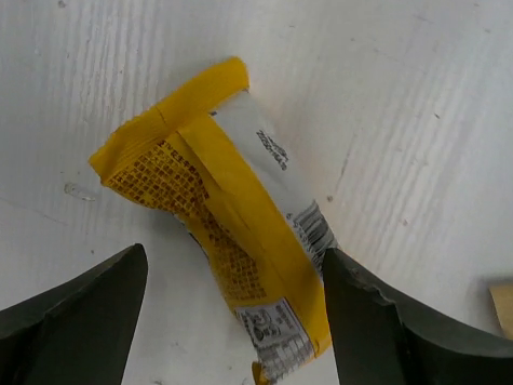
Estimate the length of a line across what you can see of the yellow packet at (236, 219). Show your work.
True size ≈ 10.9 cm
Edges: (159, 102), (323, 350)
Apparent size = √((323 - 159)² + (350 - 102)²) = 297 px
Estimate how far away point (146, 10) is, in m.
0.15
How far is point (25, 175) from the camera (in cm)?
16.2
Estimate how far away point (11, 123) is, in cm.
15.6
